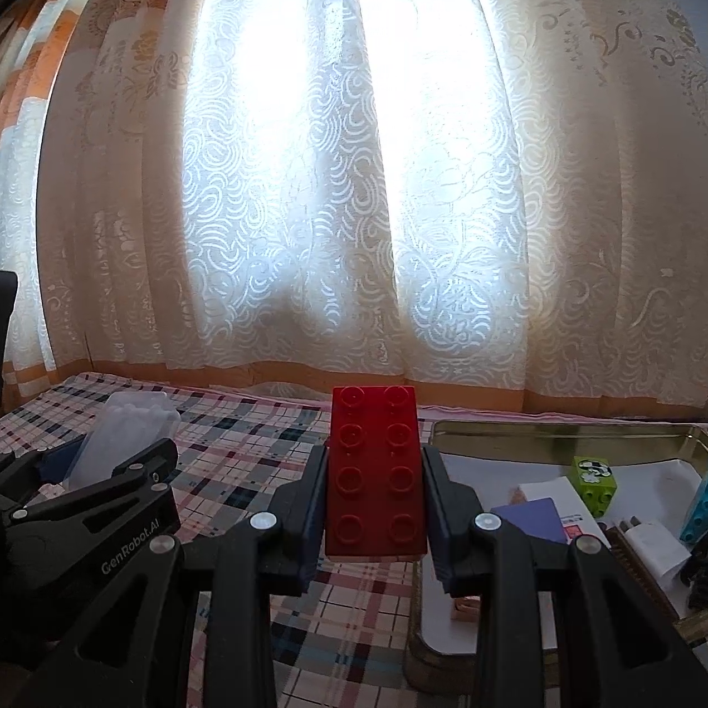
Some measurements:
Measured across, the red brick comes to 3 centimetres.
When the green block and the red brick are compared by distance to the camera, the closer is the red brick.
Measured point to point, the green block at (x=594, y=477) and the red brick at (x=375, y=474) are 20 centimetres apart.
